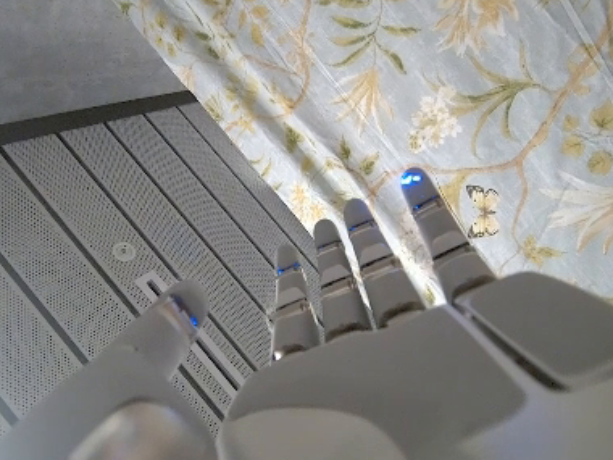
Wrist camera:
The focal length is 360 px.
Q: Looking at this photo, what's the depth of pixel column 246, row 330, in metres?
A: 1.419 metres
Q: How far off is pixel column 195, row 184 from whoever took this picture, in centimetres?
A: 169.8 centimetres
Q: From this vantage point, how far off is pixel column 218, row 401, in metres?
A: 1.215 metres
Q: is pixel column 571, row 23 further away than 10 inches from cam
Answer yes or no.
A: Yes
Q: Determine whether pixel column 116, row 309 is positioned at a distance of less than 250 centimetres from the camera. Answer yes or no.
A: Yes
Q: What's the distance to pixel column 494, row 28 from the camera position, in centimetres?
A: 49.3 centimetres
